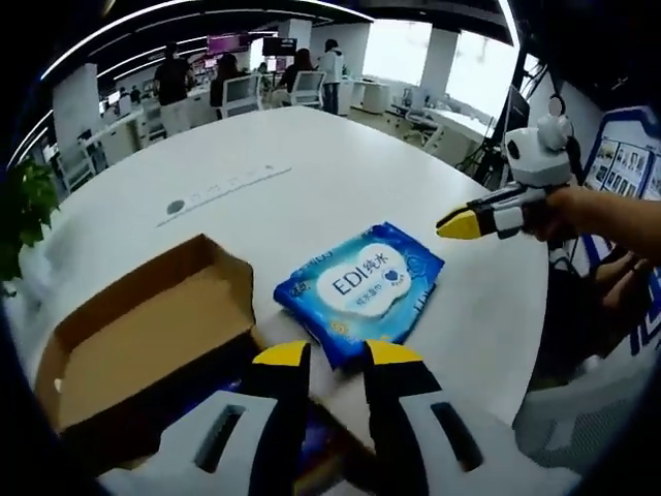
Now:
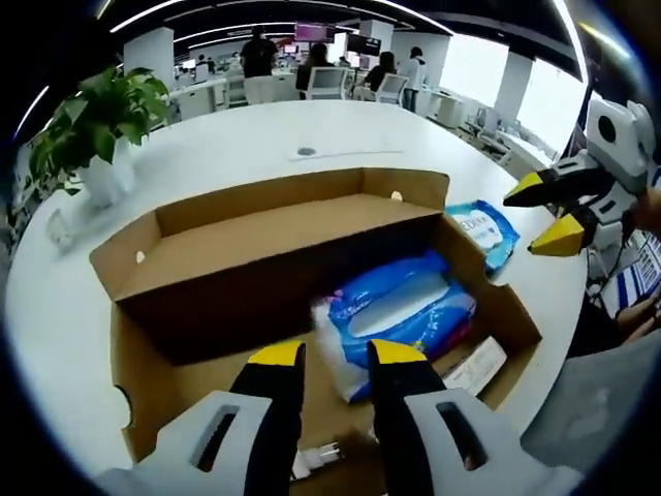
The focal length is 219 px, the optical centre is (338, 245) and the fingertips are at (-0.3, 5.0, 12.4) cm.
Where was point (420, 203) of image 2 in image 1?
[240, 301]
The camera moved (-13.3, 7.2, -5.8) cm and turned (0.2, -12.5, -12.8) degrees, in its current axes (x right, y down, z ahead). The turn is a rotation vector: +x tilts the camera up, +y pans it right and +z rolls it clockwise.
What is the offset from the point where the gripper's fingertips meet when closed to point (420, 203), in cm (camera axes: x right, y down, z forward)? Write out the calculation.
Same point in image 1: (240, 301)
Lens distortion: too large to triangulate
Depth ≈ 21.8 cm
Right of the camera ≈ 8.8 cm
Down from the camera ≈ -4.5 cm
Offset = (right, down, depth) - fingertips = (8.8, -4.5, 21.8) - (-0.3, 5.0, 12.4) = (9.1, -9.5, 9.4) cm
Between the fingers? no
